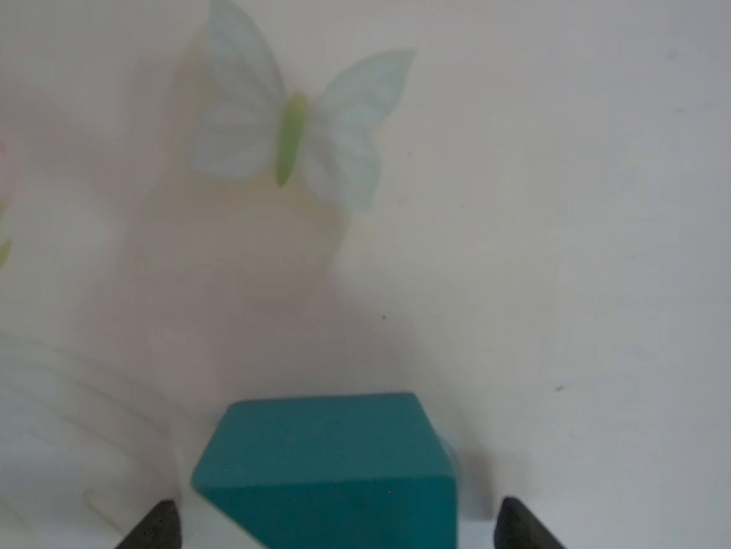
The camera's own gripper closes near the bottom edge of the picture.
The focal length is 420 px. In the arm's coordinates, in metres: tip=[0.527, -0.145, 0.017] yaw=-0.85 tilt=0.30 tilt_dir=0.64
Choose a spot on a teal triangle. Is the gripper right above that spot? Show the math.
Teal triangle: at (340, 483)
Where the gripper would land: (343, 526)
Gap right in the image ≈ -0.002 m
Gap up in the image ≈ 0.024 m
Image right, in the arm's axes = (cos(yaw), sin(yaw)) = (cos(-0.85), sin(-0.85)) = (0.660, -0.751)
Image up, in the arm's axes = (-sin(yaw), cos(yaw)) = (0.751, 0.660)
Move = gap right · image right + gap up · image up = -0.002 · (0.660, -0.751) + 0.024 · (0.751, 0.660) = (0.017, 0.017) m
New position = tip + move = (0.527, -0.145) + (0.017, 0.017) = (0.544, -0.128) m
Distance to move = √(0.017² + 0.017²) = 0.024 m
Lined up (within 0.02 m)? 0.024 ≥ 0.02, so no
